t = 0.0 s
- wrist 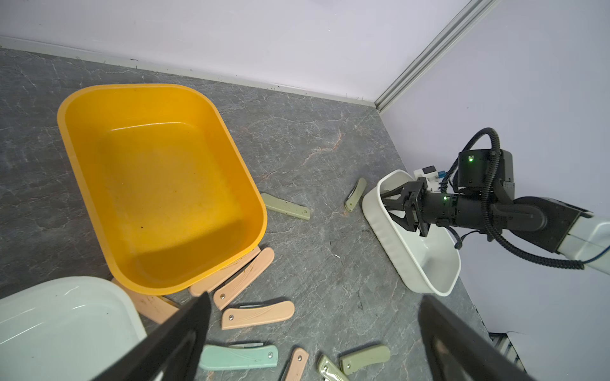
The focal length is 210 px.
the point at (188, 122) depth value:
34.7 centimetres.
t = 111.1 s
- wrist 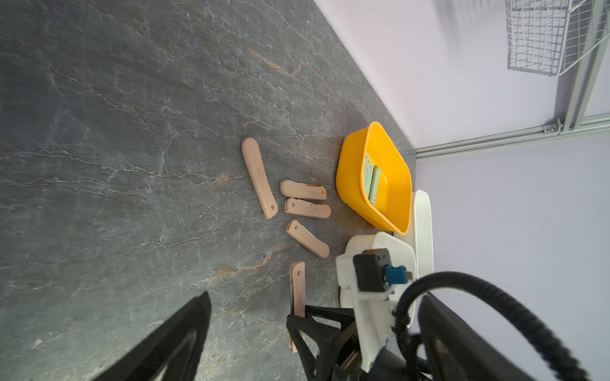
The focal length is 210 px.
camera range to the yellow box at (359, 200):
37.7 centimetres.
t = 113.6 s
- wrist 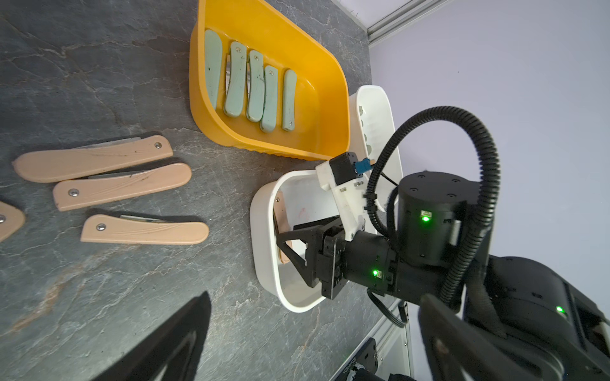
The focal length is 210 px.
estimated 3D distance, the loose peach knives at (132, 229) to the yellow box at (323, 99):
33.1 centimetres.
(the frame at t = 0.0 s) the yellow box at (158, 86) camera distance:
28.9 centimetres.
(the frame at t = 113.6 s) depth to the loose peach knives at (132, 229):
19.5 centimetres.
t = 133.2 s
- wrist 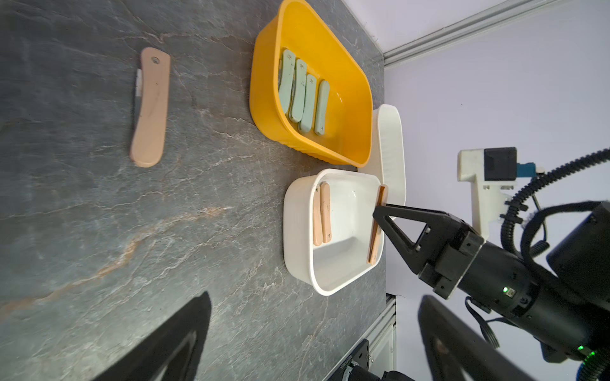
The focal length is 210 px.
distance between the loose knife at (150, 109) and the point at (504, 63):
75.6 centimetres.
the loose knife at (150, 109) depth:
18.7 centimetres.
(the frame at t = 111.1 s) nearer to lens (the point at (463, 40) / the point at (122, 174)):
The point at (122, 174).
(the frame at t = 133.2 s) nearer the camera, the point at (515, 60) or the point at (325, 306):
The point at (325, 306).
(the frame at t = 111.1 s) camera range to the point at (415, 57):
51.8 centimetres.
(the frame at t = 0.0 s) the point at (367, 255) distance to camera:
43.7 centimetres.
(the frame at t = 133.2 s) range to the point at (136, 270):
18.5 centimetres.
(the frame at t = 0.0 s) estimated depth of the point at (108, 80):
32.6 centimetres.
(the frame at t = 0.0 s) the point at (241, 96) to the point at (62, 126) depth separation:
22.4 centimetres.
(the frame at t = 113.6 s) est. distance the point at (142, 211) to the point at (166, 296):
8.4 centimetres.
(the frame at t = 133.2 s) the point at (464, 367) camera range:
6.8 centimetres.
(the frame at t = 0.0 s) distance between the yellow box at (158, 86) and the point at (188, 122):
6.5 centimetres.
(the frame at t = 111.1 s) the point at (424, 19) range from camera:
44.1 centimetres.
